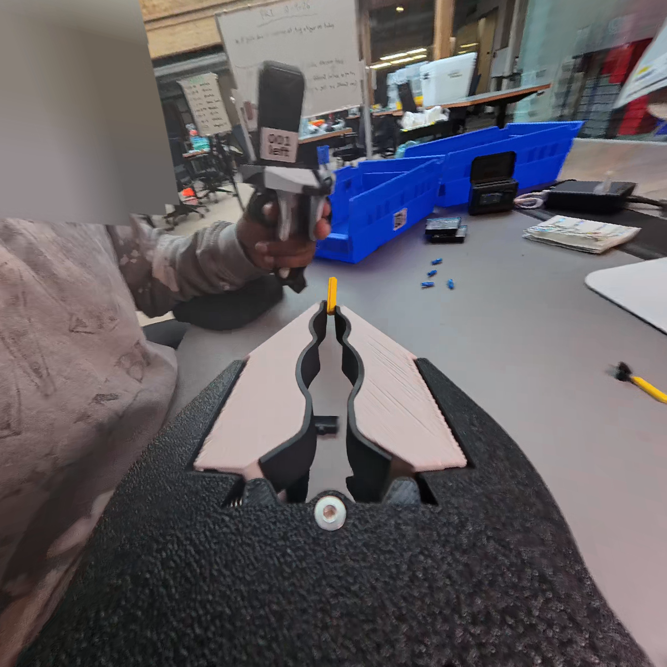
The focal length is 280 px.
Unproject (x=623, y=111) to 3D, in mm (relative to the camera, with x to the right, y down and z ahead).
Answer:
(3726, -2848, 3593)

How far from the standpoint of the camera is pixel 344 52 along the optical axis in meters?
1.933

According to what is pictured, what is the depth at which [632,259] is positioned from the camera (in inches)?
13.29

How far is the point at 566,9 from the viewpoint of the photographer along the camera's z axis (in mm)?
3738

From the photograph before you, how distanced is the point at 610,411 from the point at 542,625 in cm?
23.2

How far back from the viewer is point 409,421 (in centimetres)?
7.4

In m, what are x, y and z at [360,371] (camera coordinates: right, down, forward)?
(0.009, 0.013, 0.094)

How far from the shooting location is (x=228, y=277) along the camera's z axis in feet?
1.265

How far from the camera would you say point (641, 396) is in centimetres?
20.4

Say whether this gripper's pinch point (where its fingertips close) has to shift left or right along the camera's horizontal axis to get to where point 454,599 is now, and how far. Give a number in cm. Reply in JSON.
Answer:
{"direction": "right", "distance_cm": 1.8}

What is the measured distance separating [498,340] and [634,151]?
4.612m

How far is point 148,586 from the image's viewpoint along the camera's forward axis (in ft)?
0.141

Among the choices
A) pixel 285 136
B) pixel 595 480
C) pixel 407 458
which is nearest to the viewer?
pixel 407 458

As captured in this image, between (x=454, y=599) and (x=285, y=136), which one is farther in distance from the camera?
(x=285, y=136)

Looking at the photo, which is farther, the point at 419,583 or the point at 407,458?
the point at 407,458

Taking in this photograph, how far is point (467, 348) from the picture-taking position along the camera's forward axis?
0.272 metres

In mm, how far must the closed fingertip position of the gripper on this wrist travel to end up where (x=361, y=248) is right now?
331

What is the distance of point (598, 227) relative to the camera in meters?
0.391

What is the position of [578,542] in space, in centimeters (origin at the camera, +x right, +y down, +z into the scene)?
(13.0, 11.1, 14.9)

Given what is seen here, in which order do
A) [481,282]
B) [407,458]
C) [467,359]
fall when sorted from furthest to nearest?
[481,282] > [467,359] > [407,458]

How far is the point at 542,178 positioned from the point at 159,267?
2.518 ft

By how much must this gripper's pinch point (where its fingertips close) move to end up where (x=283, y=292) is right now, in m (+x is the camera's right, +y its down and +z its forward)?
(-0.077, -0.048, 0.278)

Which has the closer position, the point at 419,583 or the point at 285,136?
the point at 419,583

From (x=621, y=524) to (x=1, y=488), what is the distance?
338 mm

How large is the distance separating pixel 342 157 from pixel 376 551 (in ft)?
15.217

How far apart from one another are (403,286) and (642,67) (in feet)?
1.010

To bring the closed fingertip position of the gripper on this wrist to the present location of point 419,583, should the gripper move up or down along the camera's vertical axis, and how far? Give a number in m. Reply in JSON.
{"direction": "down", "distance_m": 0.053}
